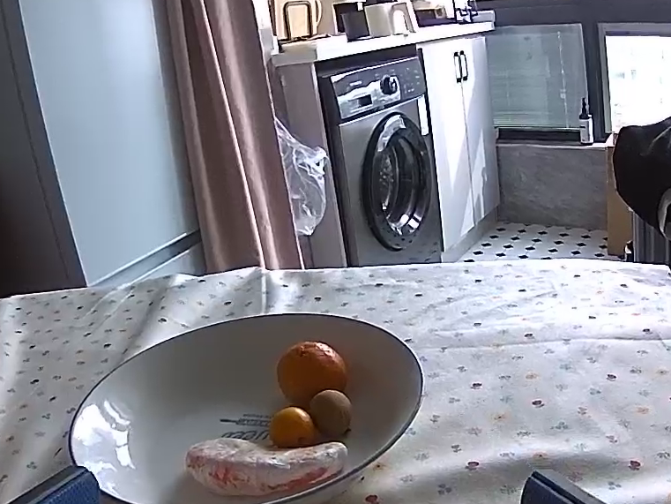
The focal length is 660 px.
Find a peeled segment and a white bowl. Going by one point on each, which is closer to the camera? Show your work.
Peeled segment: pixel (236, 467), depth ≈ 33.6 cm
White bowl: pixel (207, 384), depth ≈ 44.7 cm
Compare the depths: 33.6 < 44.7
Answer: peeled segment
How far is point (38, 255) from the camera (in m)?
1.214
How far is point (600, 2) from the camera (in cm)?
237.0
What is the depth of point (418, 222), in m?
2.230
